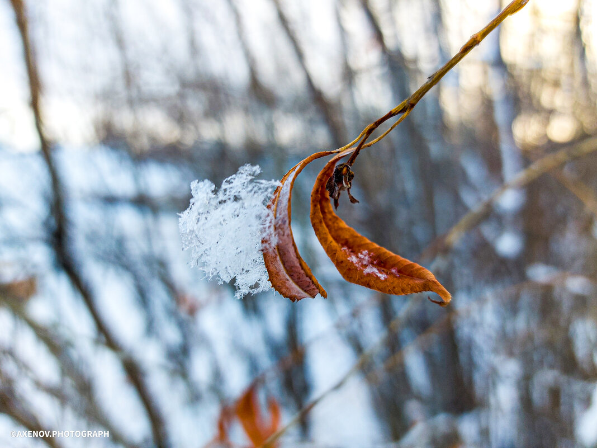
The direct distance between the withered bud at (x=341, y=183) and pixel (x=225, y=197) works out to 2.1 cm.
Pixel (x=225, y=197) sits 7.1 cm from the camera.
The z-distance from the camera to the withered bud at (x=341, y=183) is 6.8 cm.
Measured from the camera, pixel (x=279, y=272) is 6.2 cm away.
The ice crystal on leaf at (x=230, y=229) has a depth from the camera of 6.7 cm.
